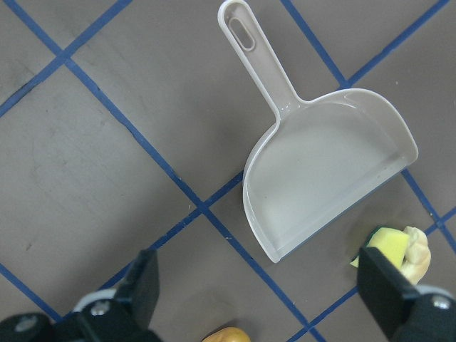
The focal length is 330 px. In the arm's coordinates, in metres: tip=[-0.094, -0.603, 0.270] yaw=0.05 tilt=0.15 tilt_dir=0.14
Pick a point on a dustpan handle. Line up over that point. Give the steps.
Dustpan handle: at (238, 23)
Spot straight below the gripper: (215, 161)
Error right in the picture: about 0.031 m
Error up in the picture: about 0.163 m
Picture right, in the arm's axes = (cos(yaw), sin(yaw)) = (cos(0.05), sin(0.05)) = (0.999, 0.050)
Picture up, in the arm's axes = (-sin(yaw), cos(yaw)) = (-0.050, 0.999)
Move = error right * picture right + error up * picture up = 0.031 * (0.999, 0.050) + 0.163 * (-0.050, 0.999) = (0.023, 0.164) m
Goal = tip + move = (-0.094, -0.603) + (0.023, 0.164) = (-0.071, -0.439) m
Length of the move = sqrt(0.023^2 + 0.164^2) = 0.166 m
Lined up already (within 0.02 m)? 0.166 >= 0.02, so no
